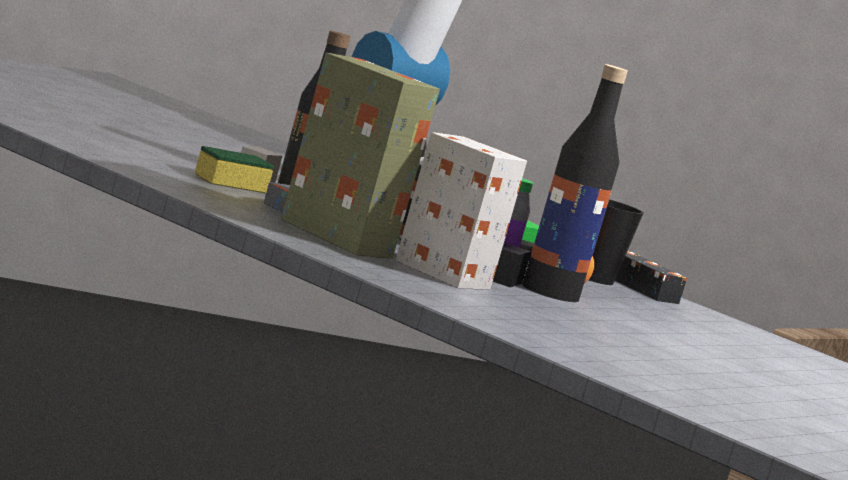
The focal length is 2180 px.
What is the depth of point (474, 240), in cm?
265.4
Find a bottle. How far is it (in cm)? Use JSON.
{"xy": [578, 198], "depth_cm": 275.2}
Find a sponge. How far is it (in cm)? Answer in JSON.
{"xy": [234, 169], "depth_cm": 292.2}
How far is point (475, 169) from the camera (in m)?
2.651
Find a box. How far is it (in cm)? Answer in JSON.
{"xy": [359, 155], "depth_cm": 269.9}
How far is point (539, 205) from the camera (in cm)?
612.4
